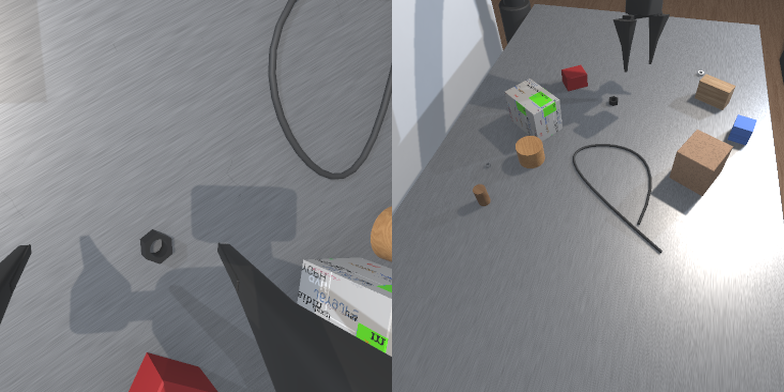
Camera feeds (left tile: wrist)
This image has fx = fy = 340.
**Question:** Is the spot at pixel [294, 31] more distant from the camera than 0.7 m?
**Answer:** No

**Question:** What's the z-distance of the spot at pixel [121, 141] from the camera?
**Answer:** 0.216 m

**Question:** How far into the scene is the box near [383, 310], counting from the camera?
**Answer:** 0.248 m

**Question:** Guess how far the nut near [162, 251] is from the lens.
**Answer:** 0.239 m

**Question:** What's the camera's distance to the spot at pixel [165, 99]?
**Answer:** 0.226 m

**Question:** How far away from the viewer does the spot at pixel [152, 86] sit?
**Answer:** 0.220 m

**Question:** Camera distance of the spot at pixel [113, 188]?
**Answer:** 0.219 m

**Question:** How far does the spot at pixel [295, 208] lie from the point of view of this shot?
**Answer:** 0.294 m

